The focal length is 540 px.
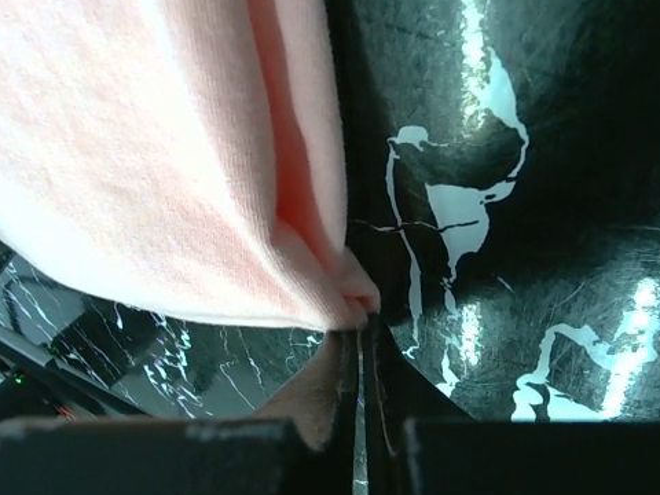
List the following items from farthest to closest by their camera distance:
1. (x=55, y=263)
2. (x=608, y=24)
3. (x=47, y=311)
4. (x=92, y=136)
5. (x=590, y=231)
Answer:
1. (x=47, y=311)
2. (x=55, y=263)
3. (x=92, y=136)
4. (x=590, y=231)
5. (x=608, y=24)

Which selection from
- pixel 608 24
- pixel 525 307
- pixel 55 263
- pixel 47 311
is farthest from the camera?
pixel 47 311

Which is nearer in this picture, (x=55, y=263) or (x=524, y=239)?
(x=524, y=239)

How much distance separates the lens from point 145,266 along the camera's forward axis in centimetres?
15.5

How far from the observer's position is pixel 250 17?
9.5 cm

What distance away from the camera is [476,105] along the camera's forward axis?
0.09 metres

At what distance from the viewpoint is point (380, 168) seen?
0.11 m

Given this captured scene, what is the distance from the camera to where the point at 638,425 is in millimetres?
33

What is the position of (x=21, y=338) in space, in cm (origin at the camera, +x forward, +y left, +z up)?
(48.9, 27.1, -8.1)

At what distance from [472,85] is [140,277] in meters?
0.11

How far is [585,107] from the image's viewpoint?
0.08 meters

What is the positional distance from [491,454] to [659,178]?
69mm

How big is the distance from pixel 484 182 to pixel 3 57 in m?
0.12

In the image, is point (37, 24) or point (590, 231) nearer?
point (590, 231)

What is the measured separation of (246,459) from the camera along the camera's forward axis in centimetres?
3.3

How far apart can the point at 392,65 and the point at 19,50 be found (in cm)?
9.3

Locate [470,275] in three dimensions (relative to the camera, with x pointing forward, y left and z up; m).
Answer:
(0.119, -0.032, -0.006)

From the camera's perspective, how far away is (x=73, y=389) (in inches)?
19.26

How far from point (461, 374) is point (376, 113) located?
7.8 centimetres

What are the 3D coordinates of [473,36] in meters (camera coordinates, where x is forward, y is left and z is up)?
(0.084, -0.023, 0.034)

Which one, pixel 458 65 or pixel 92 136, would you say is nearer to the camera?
pixel 458 65

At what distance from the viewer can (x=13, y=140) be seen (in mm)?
156

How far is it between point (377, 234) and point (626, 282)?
55 mm
